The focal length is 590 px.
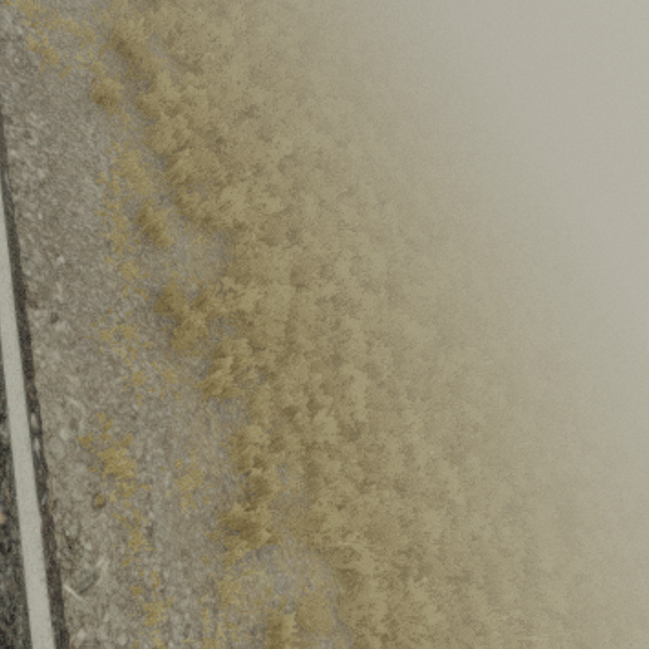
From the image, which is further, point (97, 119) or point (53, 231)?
point (97, 119)

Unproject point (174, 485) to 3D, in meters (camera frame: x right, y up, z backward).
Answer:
(-1.46, -1.51, -5.60)

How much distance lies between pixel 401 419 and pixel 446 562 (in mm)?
2068

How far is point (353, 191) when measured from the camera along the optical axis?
13.3 meters

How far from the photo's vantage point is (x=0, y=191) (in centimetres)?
506

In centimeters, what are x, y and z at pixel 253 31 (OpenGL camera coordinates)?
(-161, 660, -1246)

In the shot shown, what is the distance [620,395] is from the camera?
25.8m

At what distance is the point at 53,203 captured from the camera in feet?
18.8

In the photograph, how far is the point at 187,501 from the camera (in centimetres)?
559

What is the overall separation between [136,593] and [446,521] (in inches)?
222

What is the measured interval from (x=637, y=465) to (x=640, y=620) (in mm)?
8120

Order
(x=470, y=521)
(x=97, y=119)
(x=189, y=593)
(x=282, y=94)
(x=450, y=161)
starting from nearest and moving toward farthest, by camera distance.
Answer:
1. (x=189, y=593)
2. (x=97, y=119)
3. (x=470, y=521)
4. (x=282, y=94)
5. (x=450, y=161)

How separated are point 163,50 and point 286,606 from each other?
832 centimetres

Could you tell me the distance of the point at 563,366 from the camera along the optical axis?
19.4 metres

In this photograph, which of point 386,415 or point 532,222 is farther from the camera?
point 532,222

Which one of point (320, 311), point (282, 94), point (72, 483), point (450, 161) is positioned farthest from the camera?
point (450, 161)

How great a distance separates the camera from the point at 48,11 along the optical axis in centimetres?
695

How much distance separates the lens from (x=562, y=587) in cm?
1195

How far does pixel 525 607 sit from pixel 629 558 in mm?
6497

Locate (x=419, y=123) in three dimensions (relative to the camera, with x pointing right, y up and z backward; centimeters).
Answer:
(334, 740, -2141)

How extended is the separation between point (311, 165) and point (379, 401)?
4741mm

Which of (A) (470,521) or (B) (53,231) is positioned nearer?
(B) (53,231)
